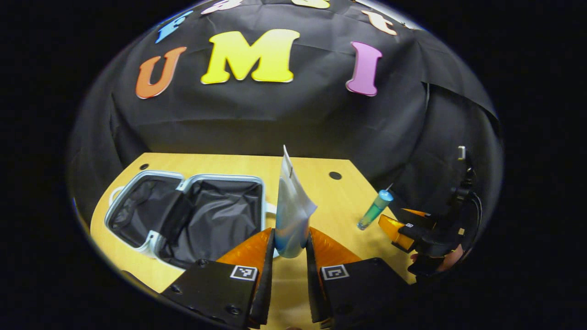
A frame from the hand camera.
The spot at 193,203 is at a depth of 0.297 m.
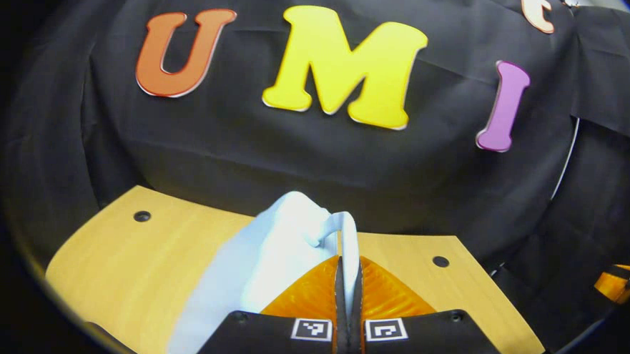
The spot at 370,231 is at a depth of 0.607 m.
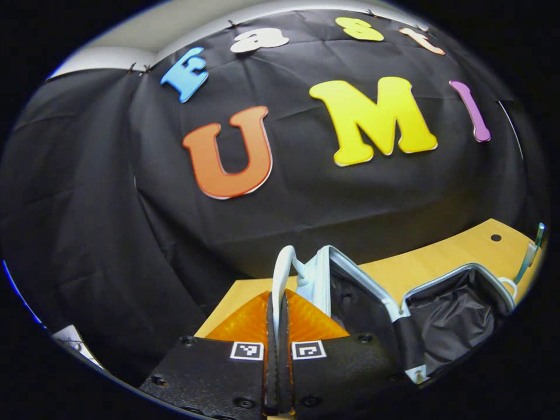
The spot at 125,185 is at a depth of 0.470 m.
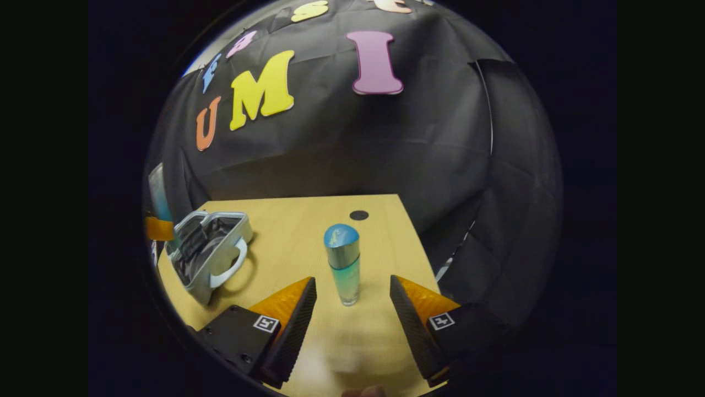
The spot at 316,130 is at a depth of 0.580 m.
